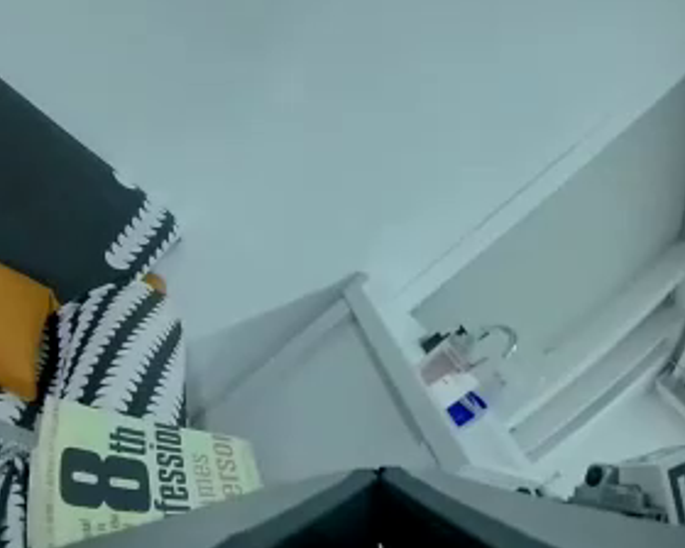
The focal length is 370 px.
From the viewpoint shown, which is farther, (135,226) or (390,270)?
(390,270)

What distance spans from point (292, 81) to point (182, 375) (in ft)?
1.668

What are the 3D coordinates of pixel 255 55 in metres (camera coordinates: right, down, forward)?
(-0.145, -0.356, 0.554)

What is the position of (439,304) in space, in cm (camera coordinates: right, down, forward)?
(33.2, 10.4, 123.5)

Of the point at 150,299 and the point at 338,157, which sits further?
the point at 338,157

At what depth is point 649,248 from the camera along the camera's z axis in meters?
1.586

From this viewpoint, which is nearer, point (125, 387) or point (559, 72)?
point (125, 387)

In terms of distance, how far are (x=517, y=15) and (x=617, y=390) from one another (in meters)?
3.386

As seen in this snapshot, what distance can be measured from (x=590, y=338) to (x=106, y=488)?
2.342m

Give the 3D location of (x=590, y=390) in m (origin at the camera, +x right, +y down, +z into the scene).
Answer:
(1.932, 0.897, 2.419)

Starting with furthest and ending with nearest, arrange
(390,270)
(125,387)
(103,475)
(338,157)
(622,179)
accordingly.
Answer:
(622,179) > (390,270) > (338,157) > (125,387) > (103,475)

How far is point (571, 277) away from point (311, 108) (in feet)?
4.273

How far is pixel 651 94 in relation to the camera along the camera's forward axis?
880mm

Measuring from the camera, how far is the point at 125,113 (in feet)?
1.739

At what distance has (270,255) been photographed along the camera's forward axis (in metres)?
0.783

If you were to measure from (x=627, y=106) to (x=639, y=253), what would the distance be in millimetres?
1041

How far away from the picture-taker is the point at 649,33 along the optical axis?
2.440 ft

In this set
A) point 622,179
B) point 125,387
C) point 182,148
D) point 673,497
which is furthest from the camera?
point 622,179

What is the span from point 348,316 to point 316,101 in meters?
0.467

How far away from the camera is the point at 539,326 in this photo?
1.540 metres

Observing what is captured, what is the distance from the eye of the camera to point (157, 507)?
0.292 meters

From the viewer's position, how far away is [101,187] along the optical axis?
1.735ft

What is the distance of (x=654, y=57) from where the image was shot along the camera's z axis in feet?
2.623
